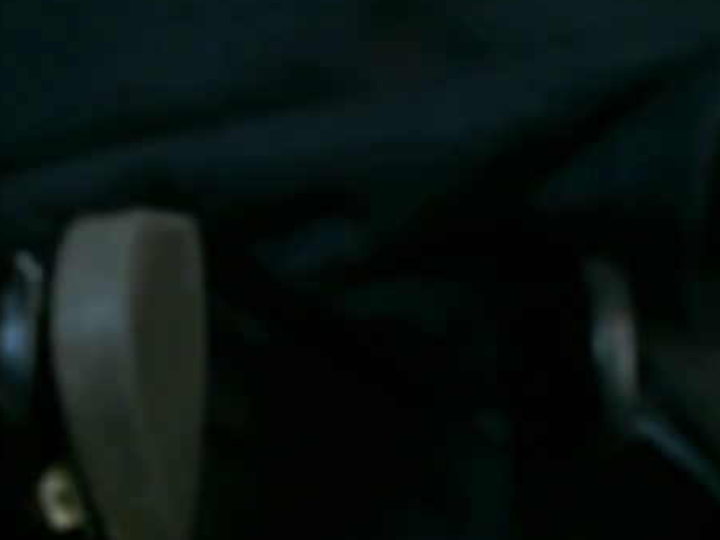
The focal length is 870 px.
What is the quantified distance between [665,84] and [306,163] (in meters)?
0.05

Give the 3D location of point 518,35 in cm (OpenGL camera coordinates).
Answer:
(2.1, 3.0, -11.7)

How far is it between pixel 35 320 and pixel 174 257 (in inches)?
0.67

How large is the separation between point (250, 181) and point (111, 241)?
0.03m

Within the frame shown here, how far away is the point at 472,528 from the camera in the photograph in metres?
0.11

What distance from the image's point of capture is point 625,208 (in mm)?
114

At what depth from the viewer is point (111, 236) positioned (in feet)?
0.29

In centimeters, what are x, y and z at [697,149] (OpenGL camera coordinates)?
(4.3, 1.5, -11.3)

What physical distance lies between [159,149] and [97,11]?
0.064 feet

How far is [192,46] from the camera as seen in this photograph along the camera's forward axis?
113mm

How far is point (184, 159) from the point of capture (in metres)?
0.11

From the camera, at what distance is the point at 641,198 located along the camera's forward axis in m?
0.11

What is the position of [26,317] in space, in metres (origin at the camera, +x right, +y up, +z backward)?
(-0.032, -0.005, -0.083)

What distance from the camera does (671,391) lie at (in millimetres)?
82

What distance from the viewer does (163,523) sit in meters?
0.09

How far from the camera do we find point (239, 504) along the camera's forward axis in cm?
11.0
